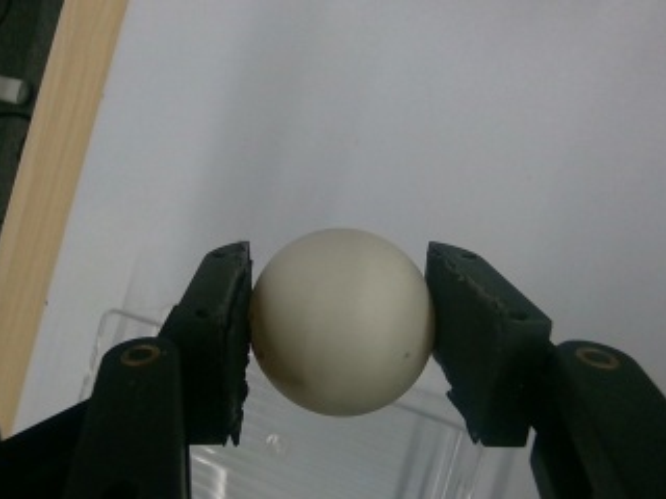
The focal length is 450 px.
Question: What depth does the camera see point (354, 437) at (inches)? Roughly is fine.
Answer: 14 inches

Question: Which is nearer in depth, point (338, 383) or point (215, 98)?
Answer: Point (338, 383)

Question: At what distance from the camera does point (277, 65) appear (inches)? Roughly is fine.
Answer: 15 inches

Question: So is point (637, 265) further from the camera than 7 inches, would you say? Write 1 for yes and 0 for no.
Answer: 1

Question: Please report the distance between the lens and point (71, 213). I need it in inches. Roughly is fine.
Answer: 16 inches

